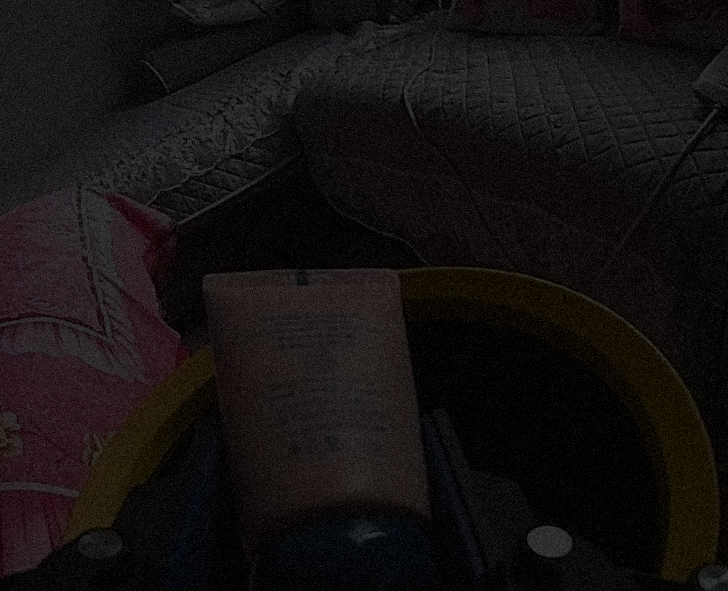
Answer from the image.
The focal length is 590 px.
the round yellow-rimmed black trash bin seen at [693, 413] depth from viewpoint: 19cm
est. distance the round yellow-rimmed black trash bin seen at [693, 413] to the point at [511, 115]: 57cm
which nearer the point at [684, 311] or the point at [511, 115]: the point at [684, 311]
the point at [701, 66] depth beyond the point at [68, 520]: 45cm
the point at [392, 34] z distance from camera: 128cm
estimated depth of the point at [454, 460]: 10cm
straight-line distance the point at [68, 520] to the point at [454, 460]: 21cm
